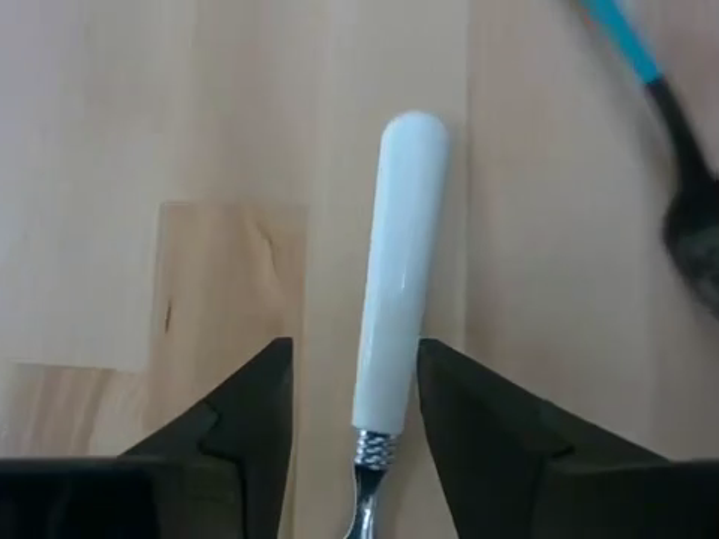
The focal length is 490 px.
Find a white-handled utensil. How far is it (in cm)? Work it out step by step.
Location: (399, 270)
Edges: (363, 323), (419, 329)
Size in pixels = sqrt((419 - 363)^2 + (329 - 323)^2) = 56 px
Physical size ≈ 1.5 cm
Depth = focal length * physical size / size in pixels = 490 * 1.5 / 56 = 13.1 cm
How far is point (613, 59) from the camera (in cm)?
13.4
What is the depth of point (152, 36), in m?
0.148
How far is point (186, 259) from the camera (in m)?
0.139
